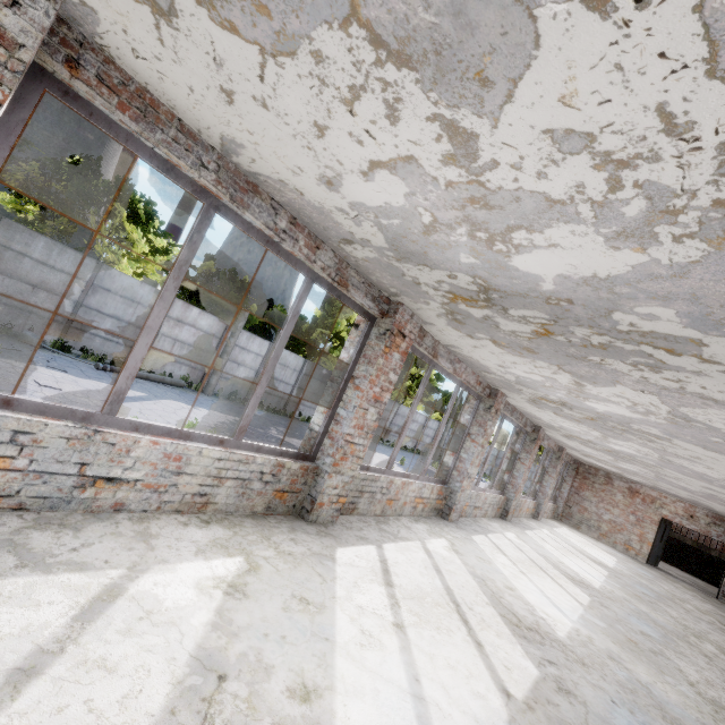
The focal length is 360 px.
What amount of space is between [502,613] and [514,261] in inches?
172

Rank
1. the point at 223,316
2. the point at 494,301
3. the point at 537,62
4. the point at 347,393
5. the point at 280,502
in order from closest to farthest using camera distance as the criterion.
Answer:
the point at 537,62 < the point at 494,301 < the point at 280,502 < the point at 347,393 < the point at 223,316

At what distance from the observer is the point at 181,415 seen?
12219mm

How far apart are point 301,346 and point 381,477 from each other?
20477mm

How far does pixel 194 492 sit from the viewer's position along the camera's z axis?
12.1 feet

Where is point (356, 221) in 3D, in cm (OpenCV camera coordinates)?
(-6, -126, 324)

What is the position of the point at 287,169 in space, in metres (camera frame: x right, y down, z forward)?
(-0.60, -1.53, 2.87)

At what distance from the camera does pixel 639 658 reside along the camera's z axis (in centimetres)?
503

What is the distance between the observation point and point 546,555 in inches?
355

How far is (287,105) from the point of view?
2164 mm

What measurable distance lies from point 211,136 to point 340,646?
4078mm

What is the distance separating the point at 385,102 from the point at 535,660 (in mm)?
5106

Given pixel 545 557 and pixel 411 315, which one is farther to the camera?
pixel 545 557

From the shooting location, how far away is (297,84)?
1.97m

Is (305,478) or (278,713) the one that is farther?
(305,478)

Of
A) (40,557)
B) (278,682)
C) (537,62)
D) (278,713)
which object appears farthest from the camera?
(40,557)

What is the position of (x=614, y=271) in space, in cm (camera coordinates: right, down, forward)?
(165, -60, 238)

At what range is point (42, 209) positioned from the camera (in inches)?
690

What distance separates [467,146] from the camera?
1.89 metres

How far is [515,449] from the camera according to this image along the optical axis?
1195cm

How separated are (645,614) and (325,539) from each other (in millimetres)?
7617

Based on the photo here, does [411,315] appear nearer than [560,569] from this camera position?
Yes

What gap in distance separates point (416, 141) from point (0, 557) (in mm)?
3516
